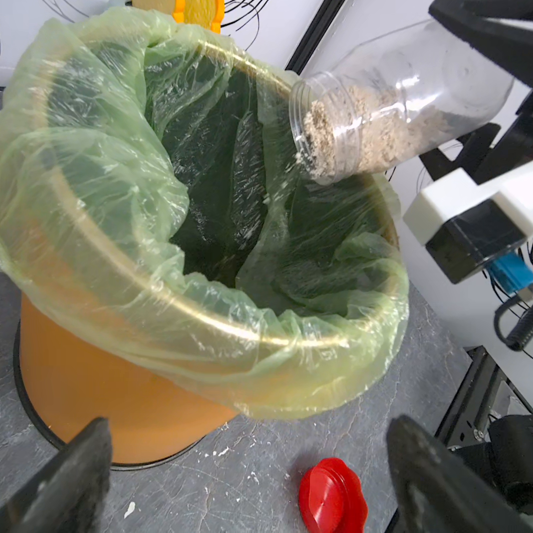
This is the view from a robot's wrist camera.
Prompt: To move the green bag at (63, 182) farther from the frame's centre, would a right or left pan of the camera help?
Response: right

Prompt: Scanning the gripper right-to-left across the camera view, does it line up with the open jar at (403, 100) after or before crossing where it is now?
Response: before

